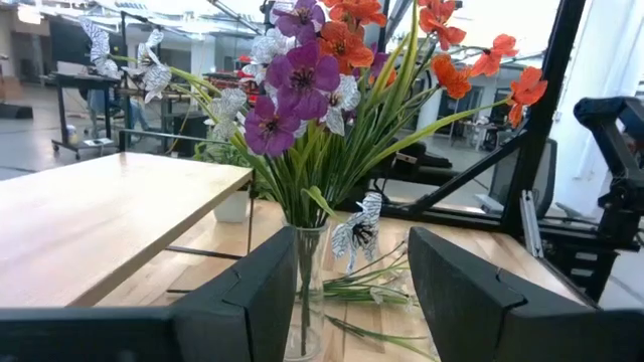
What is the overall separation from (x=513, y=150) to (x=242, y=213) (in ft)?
1.95

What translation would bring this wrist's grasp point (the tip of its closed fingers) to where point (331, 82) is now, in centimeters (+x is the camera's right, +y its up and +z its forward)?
(-0.6, 8.1, 8.9)

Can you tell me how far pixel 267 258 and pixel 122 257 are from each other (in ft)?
0.60

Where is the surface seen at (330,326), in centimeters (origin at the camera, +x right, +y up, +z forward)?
(0.7, -17.0, 38.9)

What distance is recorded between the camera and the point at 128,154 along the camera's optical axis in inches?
18.23

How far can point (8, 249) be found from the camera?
205 millimetres

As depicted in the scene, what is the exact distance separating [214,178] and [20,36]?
471.2cm

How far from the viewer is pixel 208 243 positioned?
548 millimetres

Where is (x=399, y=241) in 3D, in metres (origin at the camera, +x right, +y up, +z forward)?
(0.150, -0.115, 0.651)

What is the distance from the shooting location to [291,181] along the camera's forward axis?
0.916ft

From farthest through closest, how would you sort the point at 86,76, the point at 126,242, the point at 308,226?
the point at 86,76 → the point at 308,226 → the point at 126,242

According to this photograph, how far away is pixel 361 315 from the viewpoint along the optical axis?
0.42m

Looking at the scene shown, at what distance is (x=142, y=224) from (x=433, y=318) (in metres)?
0.25

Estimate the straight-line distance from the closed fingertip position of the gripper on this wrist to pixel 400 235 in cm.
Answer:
60.2

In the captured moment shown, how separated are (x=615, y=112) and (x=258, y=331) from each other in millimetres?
975

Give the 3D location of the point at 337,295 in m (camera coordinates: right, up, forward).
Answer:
(0.017, -0.149, 0.438)

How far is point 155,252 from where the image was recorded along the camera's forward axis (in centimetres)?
23.9

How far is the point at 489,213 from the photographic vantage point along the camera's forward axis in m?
0.80

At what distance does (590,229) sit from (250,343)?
93.7cm

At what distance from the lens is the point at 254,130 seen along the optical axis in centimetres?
20.3

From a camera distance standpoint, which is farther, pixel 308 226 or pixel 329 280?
pixel 329 280

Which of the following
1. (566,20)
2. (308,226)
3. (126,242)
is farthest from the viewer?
(566,20)

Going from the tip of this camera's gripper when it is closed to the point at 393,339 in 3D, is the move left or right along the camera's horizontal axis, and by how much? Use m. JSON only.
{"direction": "right", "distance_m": 0.071}

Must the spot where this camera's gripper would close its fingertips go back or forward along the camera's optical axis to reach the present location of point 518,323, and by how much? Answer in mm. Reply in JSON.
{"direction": "back", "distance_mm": 55}

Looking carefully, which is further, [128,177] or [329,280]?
[329,280]

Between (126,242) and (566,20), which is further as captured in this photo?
(566,20)

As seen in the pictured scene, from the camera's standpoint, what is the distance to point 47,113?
362.9 centimetres
